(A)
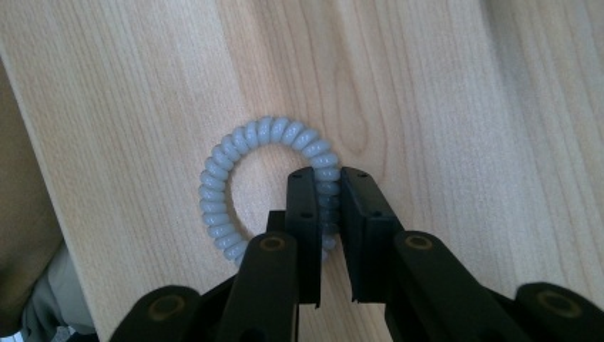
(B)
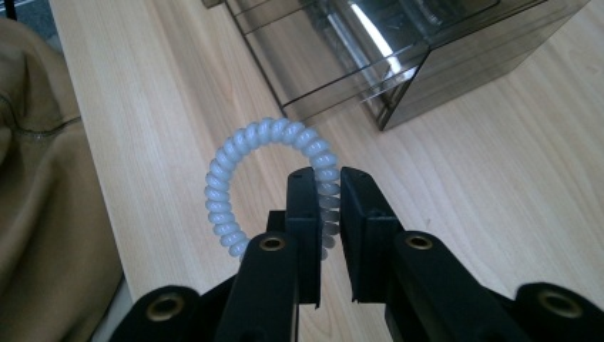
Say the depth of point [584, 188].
Roughly 24.0 cm
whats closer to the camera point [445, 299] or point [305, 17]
Point [445, 299]
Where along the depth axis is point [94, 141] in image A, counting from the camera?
Roughly 11.3 cm
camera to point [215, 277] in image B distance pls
Roughly 22.4 cm
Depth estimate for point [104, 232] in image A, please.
Roughly 11.6 cm
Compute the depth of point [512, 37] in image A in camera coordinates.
Roughly 10.3 cm
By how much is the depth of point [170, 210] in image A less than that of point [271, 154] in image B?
13.7 cm
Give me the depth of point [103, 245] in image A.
Roughly 11.6 cm
